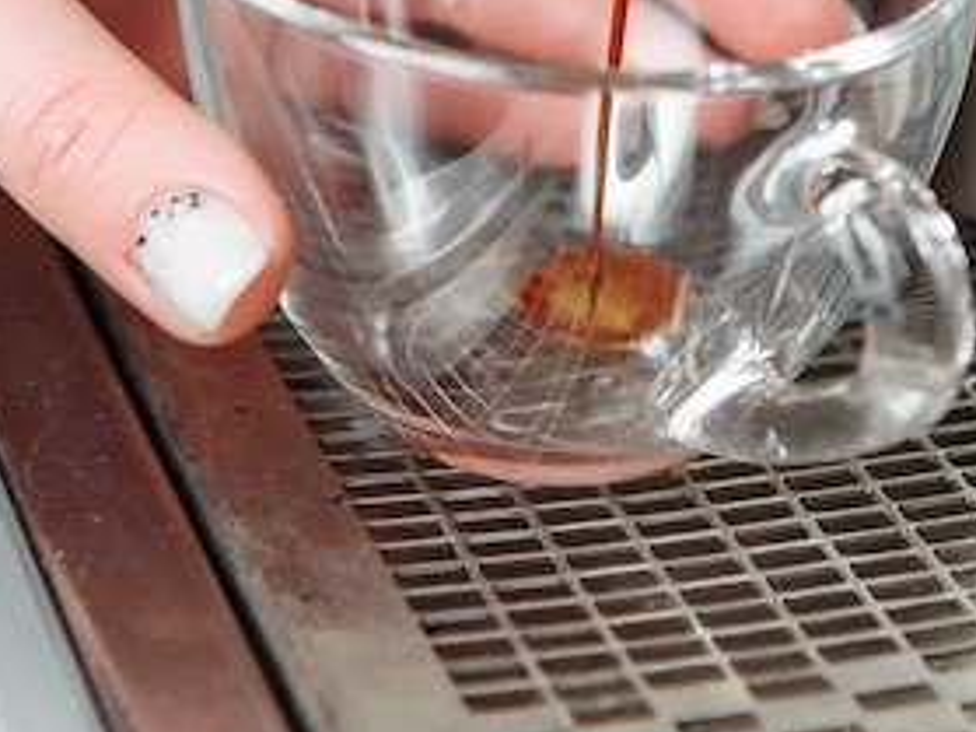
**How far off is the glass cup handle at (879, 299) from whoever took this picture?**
402 millimetres

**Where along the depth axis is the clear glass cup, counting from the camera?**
428 millimetres

